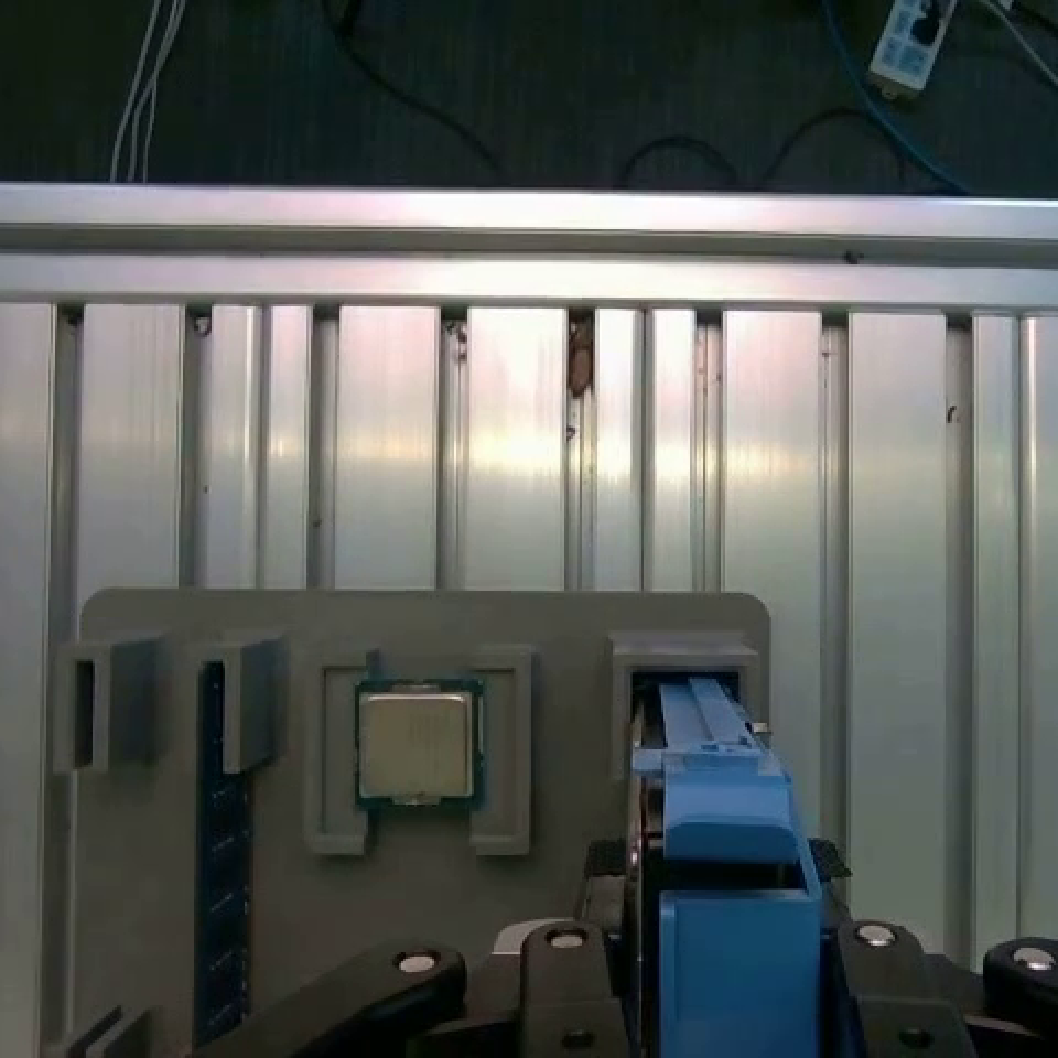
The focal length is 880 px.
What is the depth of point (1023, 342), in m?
0.279
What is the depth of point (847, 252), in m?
0.283
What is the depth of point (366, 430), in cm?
27.3
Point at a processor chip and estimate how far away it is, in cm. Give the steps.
Pixel: (415, 728)
Edge pixels: (417, 684), (417, 805)
Size in pixels = 805 - 684 = 121 px
Actual size ≈ 3.5 cm
Depth = focal length · actual size / size in pixels = 880 · 3.5 / 121 = 25.5 cm
